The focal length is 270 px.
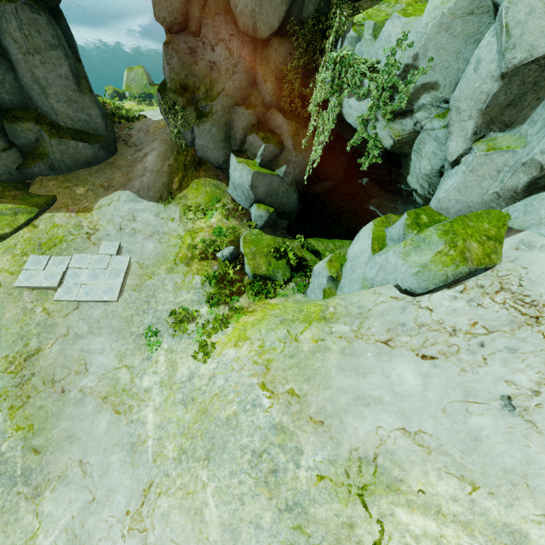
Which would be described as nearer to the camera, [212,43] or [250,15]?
[250,15]

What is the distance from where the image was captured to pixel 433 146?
24.0 ft

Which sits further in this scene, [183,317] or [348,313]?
[183,317]

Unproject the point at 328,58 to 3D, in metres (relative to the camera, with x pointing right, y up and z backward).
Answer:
(1.81, 6.93, -8.82)

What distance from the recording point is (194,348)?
9.84 metres

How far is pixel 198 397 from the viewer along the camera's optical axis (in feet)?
27.0

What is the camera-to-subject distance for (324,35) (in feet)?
36.7

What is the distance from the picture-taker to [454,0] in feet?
19.7

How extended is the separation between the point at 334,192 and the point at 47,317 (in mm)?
16094

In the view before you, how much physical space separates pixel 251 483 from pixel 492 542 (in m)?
4.27

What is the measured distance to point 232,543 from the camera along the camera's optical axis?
5.57 metres

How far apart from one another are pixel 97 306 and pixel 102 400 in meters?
3.83

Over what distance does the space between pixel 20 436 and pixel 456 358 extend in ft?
41.0

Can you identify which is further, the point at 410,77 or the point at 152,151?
the point at 152,151

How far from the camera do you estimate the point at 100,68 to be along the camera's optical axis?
66438 millimetres

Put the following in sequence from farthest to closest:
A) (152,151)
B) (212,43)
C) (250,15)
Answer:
(152,151) → (212,43) → (250,15)

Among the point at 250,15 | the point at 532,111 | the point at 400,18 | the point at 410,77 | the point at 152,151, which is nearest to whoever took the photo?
the point at 532,111

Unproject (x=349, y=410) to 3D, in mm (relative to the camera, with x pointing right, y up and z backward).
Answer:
(1660, -2963, -5871)

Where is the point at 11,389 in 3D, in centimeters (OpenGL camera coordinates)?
(-887, -398, -926)

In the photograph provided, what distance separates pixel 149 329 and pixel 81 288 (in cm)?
358

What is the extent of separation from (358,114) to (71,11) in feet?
364

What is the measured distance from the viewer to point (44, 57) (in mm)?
12836

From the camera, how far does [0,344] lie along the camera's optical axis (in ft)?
33.0
